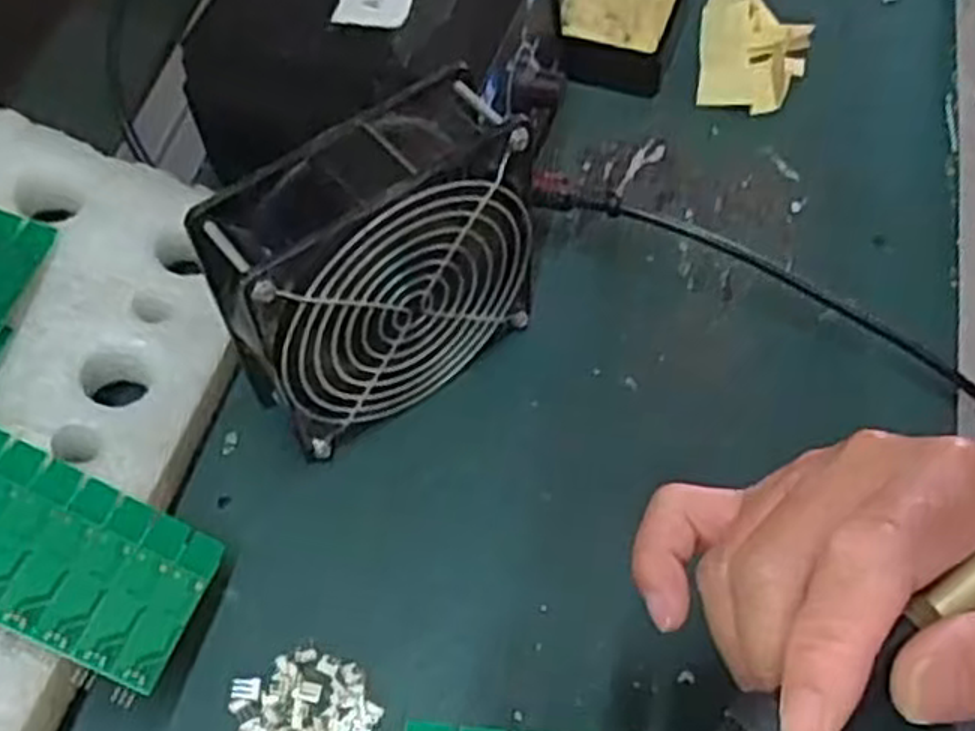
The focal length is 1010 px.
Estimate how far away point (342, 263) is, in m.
0.369
